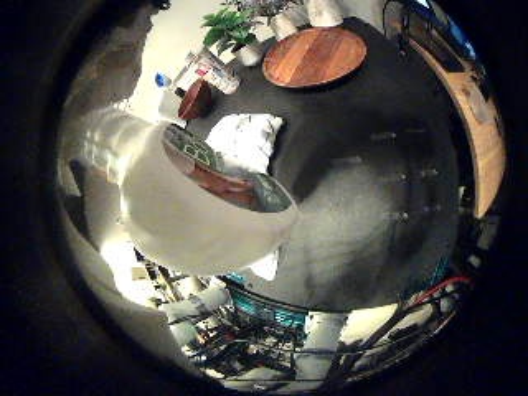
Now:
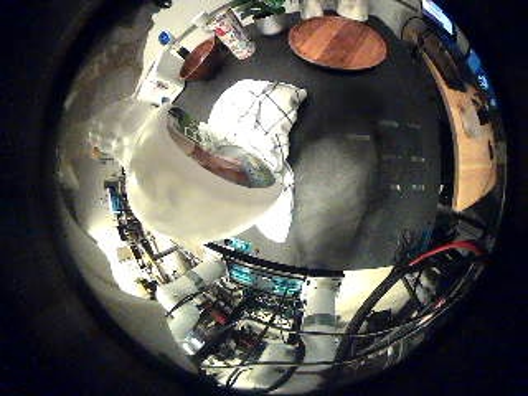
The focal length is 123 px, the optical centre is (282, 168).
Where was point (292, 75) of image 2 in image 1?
[271, 102]
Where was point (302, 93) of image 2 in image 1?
[277, 122]
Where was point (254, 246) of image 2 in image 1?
[248, 281]
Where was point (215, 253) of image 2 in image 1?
[218, 281]
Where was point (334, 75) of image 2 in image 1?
[312, 93]
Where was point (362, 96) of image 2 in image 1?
[346, 110]
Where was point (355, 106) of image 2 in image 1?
[339, 124]
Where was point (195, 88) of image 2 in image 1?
[193, 125]
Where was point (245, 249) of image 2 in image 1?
[239, 282]
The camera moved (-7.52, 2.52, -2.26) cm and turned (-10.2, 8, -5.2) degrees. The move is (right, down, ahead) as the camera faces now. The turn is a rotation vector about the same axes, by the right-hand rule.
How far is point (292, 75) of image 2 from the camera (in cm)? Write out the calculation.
Same point in image 1: (271, 102)
Lens distortion: too large to triangulate
Estimated depth ≈ 27.1 cm
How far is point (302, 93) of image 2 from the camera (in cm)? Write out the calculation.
Same point in image 1: (277, 122)
Lens distortion: too large to triangulate
Estimated depth ≈ 23.9 cm
